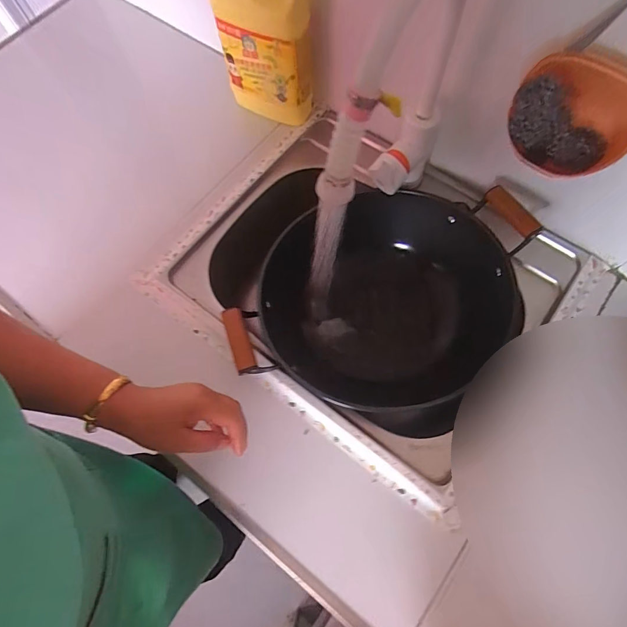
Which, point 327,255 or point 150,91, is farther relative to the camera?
point 150,91

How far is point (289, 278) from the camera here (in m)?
0.61

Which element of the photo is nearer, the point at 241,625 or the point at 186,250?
the point at 186,250

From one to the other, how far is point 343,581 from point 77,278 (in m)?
1.69

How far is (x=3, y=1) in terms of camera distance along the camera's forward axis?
1372 millimetres

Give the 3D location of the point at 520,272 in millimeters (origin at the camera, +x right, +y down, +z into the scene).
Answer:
(309, -60, 557)

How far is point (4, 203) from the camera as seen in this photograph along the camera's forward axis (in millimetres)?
1555

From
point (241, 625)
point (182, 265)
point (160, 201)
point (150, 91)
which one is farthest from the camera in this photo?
point (160, 201)

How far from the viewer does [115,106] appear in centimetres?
122.1

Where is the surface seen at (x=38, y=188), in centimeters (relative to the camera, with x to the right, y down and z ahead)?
(-113.0, -50.9, 154.9)

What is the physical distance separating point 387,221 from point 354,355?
217 millimetres

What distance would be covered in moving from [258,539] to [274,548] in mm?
21

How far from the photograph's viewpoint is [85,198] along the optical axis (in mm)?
1479

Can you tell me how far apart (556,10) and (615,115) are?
14.6cm

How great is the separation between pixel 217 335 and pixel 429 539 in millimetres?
380

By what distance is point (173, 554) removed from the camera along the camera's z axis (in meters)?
0.60

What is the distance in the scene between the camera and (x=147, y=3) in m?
0.92

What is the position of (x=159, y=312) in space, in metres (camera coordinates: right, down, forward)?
(-0.233, 0.000, 0.557)

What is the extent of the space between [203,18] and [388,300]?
1.940 ft

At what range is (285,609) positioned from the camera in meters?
0.96

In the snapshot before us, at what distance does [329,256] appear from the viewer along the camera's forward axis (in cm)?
50.7

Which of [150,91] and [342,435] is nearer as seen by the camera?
[342,435]

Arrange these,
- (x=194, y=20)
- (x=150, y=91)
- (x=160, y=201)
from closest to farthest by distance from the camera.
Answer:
(x=194, y=20)
(x=150, y=91)
(x=160, y=201)
